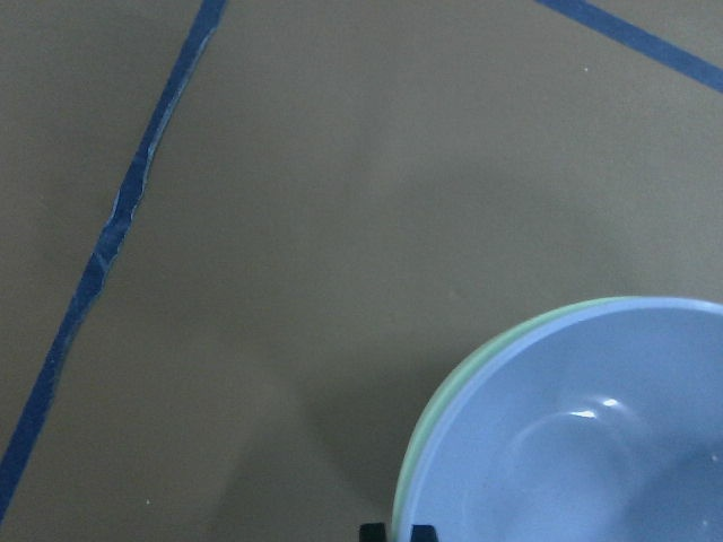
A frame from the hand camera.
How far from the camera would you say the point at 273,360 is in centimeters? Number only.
22.0
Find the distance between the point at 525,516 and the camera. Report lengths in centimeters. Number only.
19.7
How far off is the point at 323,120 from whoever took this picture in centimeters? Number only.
22.0
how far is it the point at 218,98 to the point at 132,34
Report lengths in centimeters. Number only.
4.3
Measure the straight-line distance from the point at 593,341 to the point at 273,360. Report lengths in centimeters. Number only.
12.4
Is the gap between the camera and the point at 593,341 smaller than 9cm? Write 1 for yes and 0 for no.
0
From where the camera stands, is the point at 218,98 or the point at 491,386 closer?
point at 491,386
